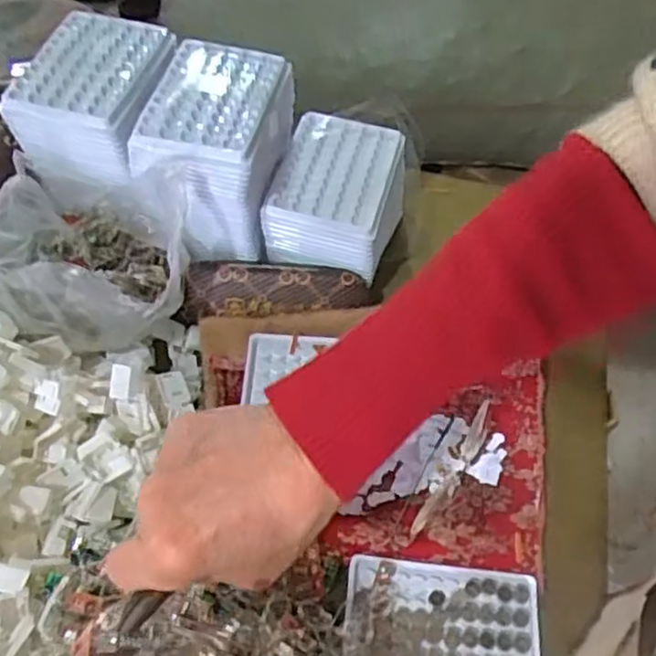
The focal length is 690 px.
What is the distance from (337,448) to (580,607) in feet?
1.014

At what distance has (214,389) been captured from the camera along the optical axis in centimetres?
52.4

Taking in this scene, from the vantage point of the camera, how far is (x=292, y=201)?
0.536 metres

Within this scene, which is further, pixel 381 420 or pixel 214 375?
pixel 214 375

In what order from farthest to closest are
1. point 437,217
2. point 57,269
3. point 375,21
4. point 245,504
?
point 375,21 → point 437,217 → point 57,269 → point 245,504

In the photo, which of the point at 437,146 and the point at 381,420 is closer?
the point at 381,420

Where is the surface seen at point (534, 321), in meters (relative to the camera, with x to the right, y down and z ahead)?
(0.089, -0.003, 0.300)

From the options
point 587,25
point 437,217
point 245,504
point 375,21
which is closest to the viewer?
point 245,504

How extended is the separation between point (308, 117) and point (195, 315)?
189 mm

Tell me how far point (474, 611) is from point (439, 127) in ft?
3.450

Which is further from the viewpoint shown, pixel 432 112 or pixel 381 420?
pixel 432 112

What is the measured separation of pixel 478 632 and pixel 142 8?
149.2cm

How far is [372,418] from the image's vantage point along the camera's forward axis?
291 millimetres

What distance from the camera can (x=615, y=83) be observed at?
1329 millimetres

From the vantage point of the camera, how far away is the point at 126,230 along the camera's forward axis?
1.738ft

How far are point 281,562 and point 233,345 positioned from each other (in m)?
0.281

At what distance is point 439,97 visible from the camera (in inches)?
50.04

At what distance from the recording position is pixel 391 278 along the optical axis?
2.068 ft

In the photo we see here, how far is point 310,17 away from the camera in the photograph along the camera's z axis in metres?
1.165

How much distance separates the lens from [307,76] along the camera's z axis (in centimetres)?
121.7

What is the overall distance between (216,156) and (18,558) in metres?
0.287

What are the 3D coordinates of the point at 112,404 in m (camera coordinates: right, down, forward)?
(-0.152, 0.054, 0.491)

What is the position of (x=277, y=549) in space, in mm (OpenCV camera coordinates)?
(-21, 92, 287)
